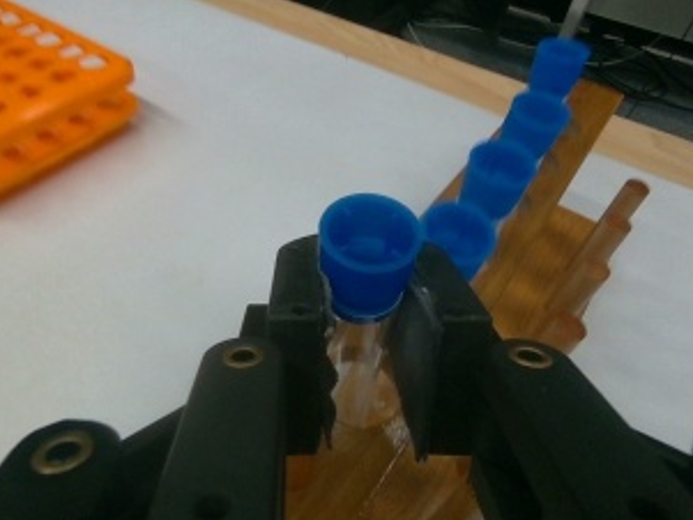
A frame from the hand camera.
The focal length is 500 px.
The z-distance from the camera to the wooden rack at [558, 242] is 10.5 inches.
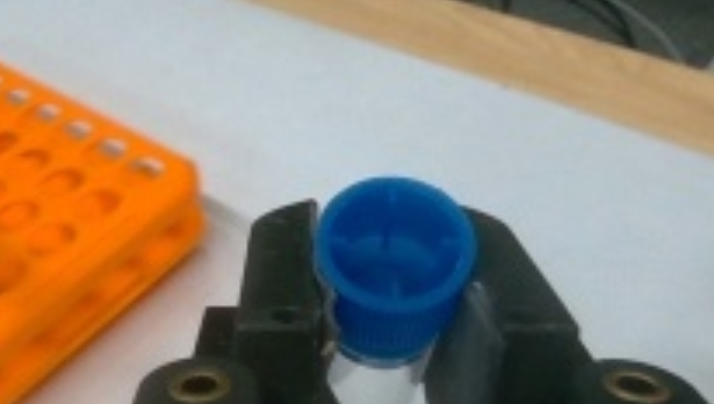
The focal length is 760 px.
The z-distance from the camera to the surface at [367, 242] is 3.5 inches.
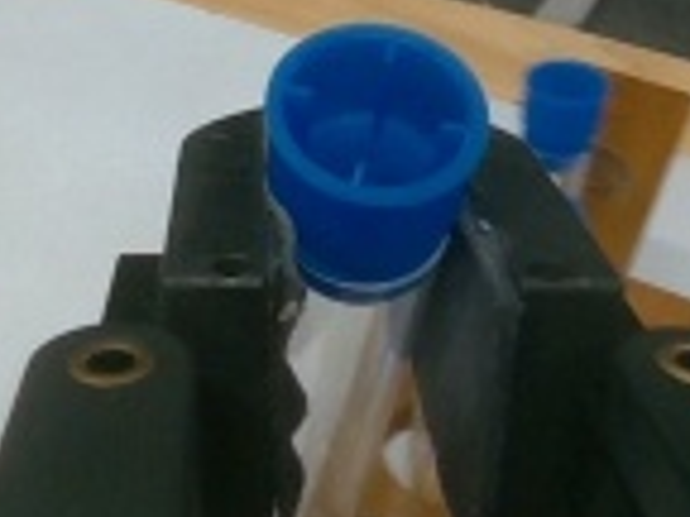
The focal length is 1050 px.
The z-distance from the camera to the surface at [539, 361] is 3.1 inches.
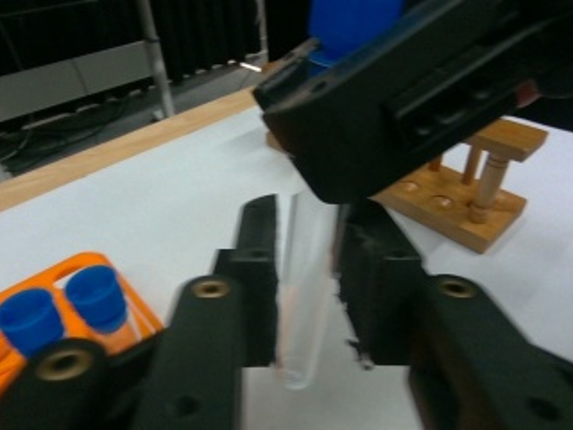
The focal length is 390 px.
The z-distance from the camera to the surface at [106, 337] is 5.1 inches.
